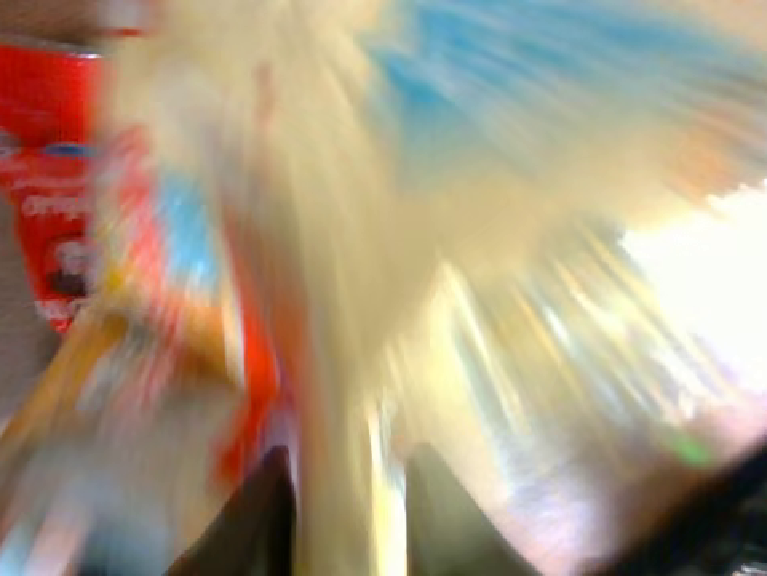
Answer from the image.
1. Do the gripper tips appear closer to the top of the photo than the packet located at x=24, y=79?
No.
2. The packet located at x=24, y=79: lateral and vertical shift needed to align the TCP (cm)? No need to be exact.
Correction is 10 cm to the left and 6 cm up.
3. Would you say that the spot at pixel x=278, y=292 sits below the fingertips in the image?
No.
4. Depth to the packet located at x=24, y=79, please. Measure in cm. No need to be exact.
16 cm, roughly.
